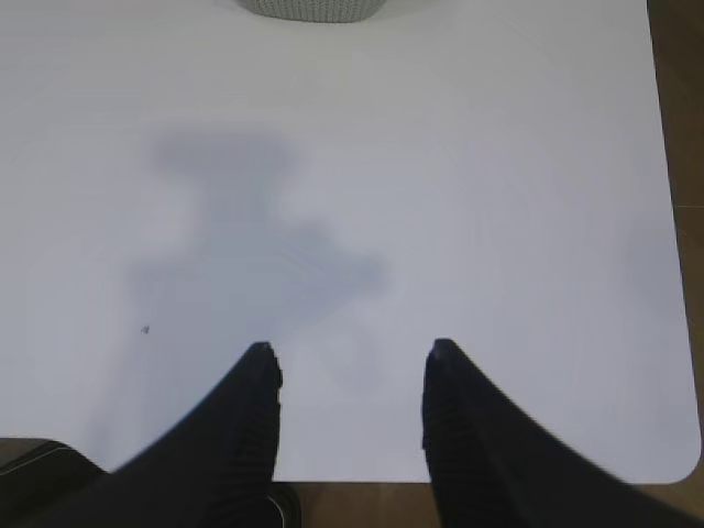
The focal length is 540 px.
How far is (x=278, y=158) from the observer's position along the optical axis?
16.14 inches

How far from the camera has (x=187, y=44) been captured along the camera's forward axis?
1.400 ft

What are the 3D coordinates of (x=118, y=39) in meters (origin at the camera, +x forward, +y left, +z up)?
(0.424, 0.184, 0.159)

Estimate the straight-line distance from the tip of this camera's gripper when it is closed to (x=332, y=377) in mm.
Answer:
264

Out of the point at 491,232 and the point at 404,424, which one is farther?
the point at 491,232

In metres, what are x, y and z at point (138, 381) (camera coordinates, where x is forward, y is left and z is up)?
(0.368, 0.146, -0.093)

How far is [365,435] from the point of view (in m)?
0.368

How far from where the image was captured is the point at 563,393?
38.1 centimetres

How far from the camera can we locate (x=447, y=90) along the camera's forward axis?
0.430 meters

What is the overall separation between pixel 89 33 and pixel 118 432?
30.0 centimetres

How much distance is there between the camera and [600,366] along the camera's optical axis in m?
0.386

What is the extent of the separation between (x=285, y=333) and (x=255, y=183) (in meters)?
0.114

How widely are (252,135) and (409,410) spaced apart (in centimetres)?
23.3

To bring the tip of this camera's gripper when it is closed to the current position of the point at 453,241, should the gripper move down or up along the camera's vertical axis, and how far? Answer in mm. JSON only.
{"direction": "up", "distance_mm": 27}

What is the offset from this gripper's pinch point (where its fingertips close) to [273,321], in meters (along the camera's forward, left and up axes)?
(0.261, 0.056, -0.030)

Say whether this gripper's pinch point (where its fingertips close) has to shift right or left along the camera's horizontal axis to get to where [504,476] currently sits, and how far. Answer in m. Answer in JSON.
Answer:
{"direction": "right", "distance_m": 0.020}

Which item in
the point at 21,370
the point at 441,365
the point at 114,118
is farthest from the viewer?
the point at 114,118

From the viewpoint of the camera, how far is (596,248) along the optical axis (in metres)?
0.406

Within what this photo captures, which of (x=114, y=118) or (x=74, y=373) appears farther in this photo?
(x=114, y=118)

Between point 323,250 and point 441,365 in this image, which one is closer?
point 441,365

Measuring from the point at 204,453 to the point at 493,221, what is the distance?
1.175 feet

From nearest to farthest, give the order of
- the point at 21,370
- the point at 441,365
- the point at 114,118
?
the point at 441,365
the point at 21,370
the point at 114,118

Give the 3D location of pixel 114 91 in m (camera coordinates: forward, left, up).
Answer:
(0.414, 0.182, 0.115)

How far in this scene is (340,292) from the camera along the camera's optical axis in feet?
1.277

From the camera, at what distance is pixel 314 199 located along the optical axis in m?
0.404

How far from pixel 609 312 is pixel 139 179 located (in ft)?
1.175

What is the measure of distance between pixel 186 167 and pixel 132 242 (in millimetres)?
67
